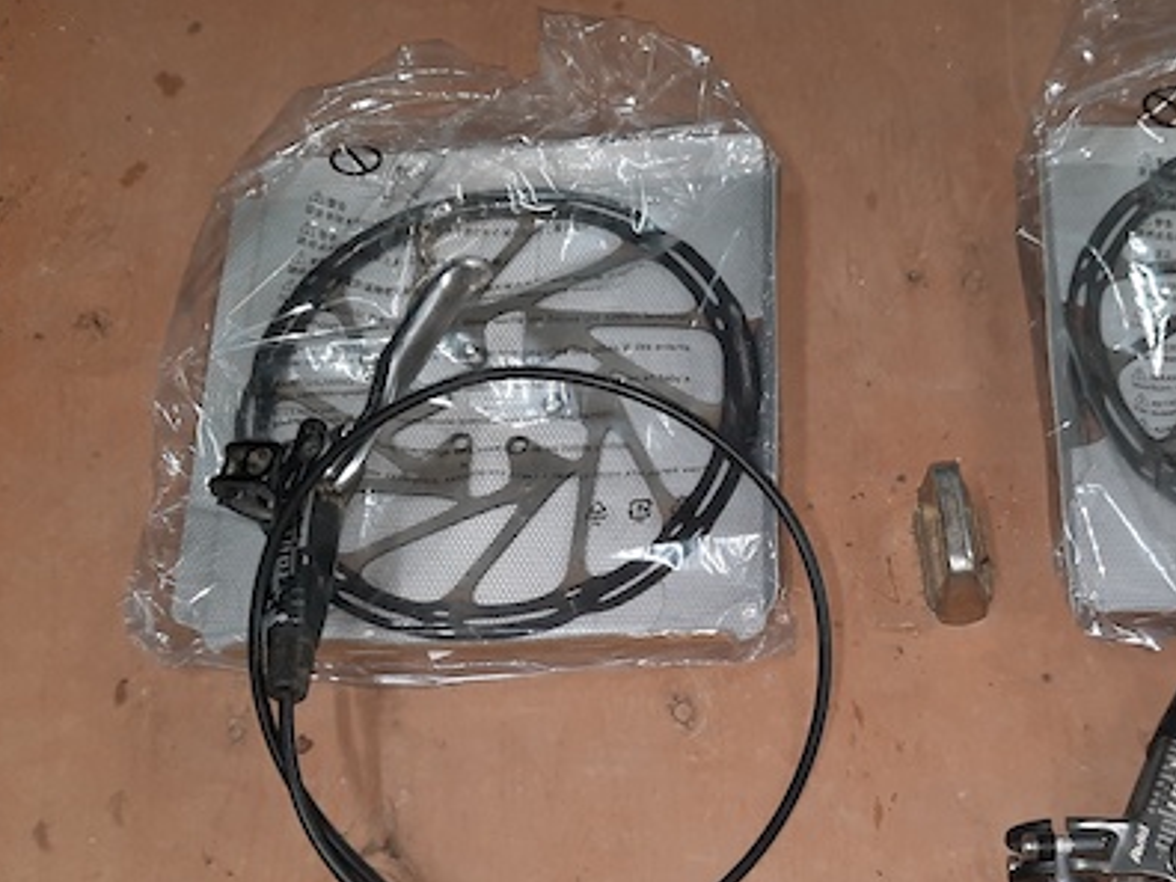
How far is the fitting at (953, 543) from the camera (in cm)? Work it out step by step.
Edges: (936, 463), (966, 625)
Real span ≈ 6.1 cm
Span in pixels = √((966 − 936)² + (625 − 463)²) = 165 px
Focal length ≈ 1710 px
Depth = focal length × real span ÷ span in pixels = 1710 × 6.1 ÷ 165 = 63.2 cm
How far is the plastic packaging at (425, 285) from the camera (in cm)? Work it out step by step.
Edges: (549, 13), (549, 672)
Real span ≈ 25.7 cm
Span in pixels = 672 − 13 = 659 px
Depth = focal length × real span ÷ span in pixels = 1710 × 25.7 ÷ 659 = 66.7 cm
